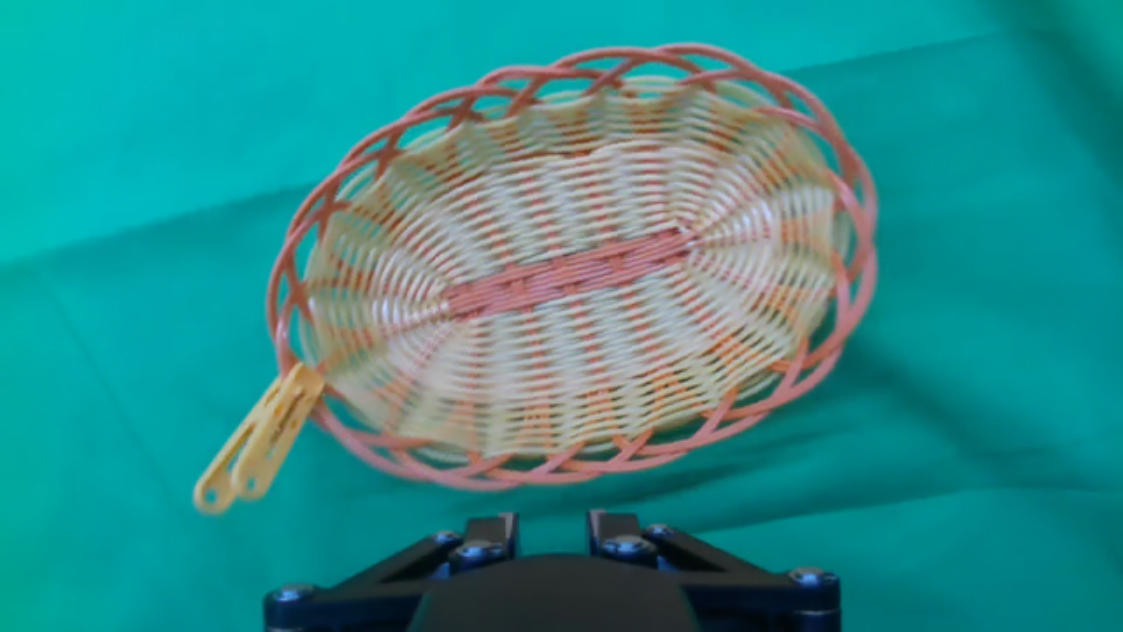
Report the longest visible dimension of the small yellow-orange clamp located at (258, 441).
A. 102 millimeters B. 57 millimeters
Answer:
B.
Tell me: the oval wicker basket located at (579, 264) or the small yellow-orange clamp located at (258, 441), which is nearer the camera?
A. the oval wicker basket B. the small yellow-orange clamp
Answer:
B.
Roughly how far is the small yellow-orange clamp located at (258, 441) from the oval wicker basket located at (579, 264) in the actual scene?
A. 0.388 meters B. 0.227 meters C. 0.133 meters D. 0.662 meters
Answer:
C.
